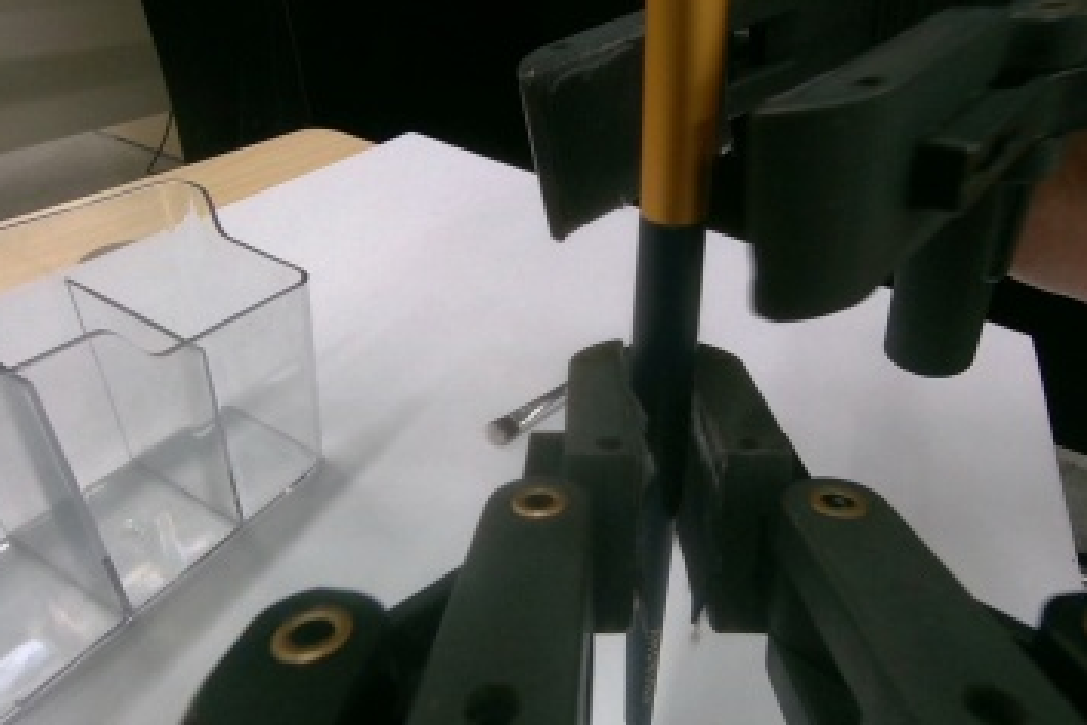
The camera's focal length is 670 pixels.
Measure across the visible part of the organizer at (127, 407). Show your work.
Physical size ~ 13.3 cm
Opposite edges: (127, 192), (127, 622)
Size in pixels = 622 - 192 = 430 px
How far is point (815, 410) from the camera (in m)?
0.34
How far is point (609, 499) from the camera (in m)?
0.07
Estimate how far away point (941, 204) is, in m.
0.08
